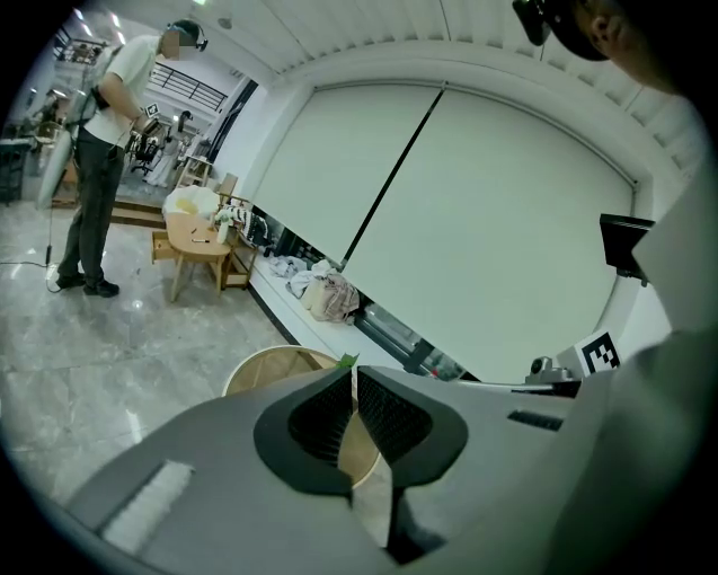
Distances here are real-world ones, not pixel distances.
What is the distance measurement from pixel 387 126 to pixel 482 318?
161.9cm

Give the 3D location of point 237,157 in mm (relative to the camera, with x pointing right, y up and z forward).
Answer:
(-1889, 2023, 1898)

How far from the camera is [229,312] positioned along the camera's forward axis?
1250mm

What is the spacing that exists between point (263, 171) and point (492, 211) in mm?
2543

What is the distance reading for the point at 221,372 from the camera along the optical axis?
81.1 centimetres

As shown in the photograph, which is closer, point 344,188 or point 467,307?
point 467,307

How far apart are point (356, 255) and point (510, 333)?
1.138 m

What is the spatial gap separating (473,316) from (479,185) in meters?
0.823

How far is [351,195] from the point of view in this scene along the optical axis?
1259 mm

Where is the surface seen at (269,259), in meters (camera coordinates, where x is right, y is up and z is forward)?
(-0.911, 0.282, 1.612)

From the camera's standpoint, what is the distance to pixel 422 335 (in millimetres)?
1038

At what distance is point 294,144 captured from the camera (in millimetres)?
1590

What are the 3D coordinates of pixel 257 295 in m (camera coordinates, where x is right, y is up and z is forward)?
(-1.020, -0.088, 1.564)

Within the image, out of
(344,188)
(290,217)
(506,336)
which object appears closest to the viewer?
(506,336)

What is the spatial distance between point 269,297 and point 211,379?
85.1cm

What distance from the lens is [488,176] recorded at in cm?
81.6

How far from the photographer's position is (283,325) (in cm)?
137.4

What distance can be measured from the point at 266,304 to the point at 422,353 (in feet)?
4.584

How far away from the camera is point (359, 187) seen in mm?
1226

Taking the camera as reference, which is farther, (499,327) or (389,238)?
(389,238)

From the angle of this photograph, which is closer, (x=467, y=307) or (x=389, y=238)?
(x=467, y=307)

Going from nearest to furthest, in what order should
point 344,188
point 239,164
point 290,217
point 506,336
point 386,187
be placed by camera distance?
1. point 506,336
2. point 386,187
3. point 344,188
4. point 290,217
5. point 239,164

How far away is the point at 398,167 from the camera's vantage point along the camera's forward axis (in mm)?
1090
